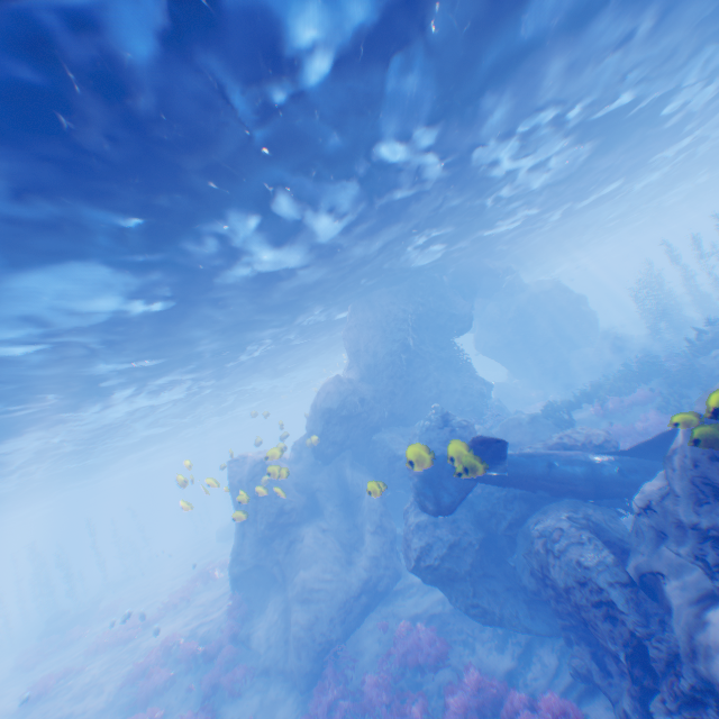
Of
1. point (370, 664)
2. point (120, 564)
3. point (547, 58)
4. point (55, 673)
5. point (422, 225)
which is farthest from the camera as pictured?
point (120, 564)

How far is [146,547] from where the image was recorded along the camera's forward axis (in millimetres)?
64750

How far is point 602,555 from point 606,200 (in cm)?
2758

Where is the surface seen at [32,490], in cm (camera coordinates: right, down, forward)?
(-3291, 1315, 3612)

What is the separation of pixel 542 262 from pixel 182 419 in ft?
134

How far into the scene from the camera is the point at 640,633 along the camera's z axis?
257 inches

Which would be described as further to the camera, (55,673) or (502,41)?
(55,673)

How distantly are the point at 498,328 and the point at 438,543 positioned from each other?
27.1m

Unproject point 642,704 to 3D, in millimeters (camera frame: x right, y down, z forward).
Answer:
(5234, 6400, 6660)

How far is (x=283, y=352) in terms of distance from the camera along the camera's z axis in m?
27.3

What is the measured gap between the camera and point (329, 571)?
14508 mm

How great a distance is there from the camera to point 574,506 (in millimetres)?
10008

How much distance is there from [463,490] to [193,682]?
14.0m

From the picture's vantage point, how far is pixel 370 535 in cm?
1566

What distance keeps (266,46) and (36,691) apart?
2823 centimetres

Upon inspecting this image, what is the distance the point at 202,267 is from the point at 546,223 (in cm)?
2332

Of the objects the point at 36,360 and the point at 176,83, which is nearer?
the point at 176,83

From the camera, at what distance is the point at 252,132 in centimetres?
783

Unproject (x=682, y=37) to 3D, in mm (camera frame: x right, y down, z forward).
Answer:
(10227, -10191, 11383)

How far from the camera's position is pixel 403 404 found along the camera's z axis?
20719mm

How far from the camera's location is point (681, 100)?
15.7 meters

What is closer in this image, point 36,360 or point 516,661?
point 516,661

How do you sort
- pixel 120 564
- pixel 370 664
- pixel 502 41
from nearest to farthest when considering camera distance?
pixel 502 41 → pixel 370 664 → pixel 120 564
